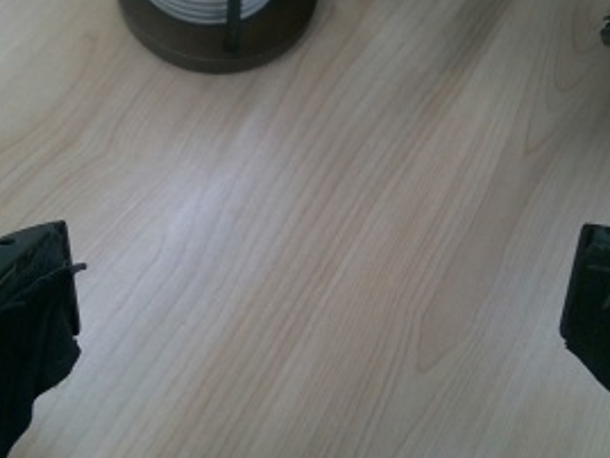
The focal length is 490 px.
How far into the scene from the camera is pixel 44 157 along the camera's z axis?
0.22m

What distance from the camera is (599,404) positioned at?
0.23 meters

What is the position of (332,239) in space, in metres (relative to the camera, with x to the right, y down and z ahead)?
(0.012, 0.005, 0.234)

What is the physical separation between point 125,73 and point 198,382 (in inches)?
6.10

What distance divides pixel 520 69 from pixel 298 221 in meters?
0.15

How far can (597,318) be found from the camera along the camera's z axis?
7.7 centimetres

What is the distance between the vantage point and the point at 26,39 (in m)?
0.24

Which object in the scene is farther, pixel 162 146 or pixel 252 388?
pixel 162 146

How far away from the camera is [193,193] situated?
230 mm

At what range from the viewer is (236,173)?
236 mm

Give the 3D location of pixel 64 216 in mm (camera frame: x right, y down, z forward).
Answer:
(-110, -6, 217)

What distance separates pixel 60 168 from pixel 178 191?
0.06m

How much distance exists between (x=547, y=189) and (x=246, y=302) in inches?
6.45

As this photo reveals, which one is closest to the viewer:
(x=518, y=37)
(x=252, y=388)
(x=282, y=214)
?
(x=252, y=388)

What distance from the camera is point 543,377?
9.07 inches

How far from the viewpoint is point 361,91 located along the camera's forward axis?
26.0cm

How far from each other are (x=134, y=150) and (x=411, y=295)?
14.7 cm

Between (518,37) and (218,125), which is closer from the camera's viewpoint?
(218,125)

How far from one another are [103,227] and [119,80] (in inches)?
3.05

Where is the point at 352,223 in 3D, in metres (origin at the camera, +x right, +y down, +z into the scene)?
(0.022, -0.003, 0.238)

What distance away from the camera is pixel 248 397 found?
0.679 ft

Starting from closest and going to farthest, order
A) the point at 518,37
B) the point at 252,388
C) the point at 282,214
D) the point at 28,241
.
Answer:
the point at 28,241, the point at 252,388, the point at 282,214, the point at 518,37
